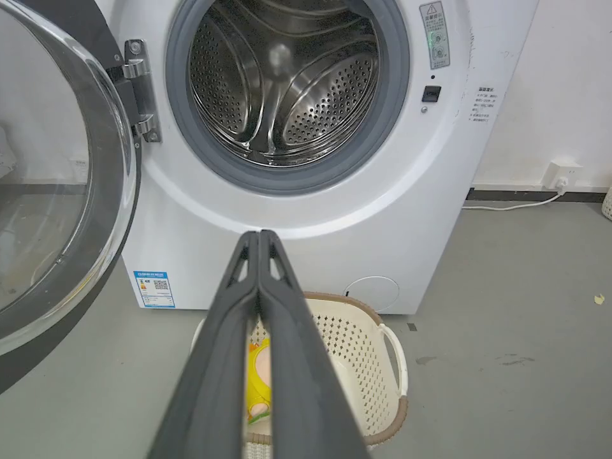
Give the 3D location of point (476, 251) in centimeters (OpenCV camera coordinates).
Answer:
(48.5, 6.4, 95.4)

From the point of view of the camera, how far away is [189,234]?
0.536 m

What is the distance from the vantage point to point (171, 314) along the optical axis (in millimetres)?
678

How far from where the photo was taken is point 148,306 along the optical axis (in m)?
0.643

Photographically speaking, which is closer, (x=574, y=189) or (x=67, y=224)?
(x=67, y=224)

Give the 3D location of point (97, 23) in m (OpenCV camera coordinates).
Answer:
(-0.229, -0.228, 0.303)

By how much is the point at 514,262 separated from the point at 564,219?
36.9 cm

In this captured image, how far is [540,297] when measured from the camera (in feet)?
2.702

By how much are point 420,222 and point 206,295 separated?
17.09 inches

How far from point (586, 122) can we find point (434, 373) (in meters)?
0.982

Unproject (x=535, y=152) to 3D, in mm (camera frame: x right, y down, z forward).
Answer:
(753, -255, 1095)

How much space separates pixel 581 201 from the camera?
1220 millimetres

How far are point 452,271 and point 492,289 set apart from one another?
97mm

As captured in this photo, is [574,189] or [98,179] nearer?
[98,179]

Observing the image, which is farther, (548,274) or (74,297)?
(548,274)

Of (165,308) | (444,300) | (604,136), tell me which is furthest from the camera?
(604,136)

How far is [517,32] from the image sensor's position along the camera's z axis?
397 mm

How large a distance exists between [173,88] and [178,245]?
27.0 centimetres

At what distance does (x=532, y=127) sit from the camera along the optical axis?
41.05 inches

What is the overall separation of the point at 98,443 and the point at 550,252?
119.4cm

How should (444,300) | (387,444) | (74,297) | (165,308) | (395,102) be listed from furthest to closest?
1. (444,300)
2. (165,308)
3. (387,444)
4. (395,102)
5. (74,297)

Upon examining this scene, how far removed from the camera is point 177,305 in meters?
0.644

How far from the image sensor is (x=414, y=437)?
53.6 cm
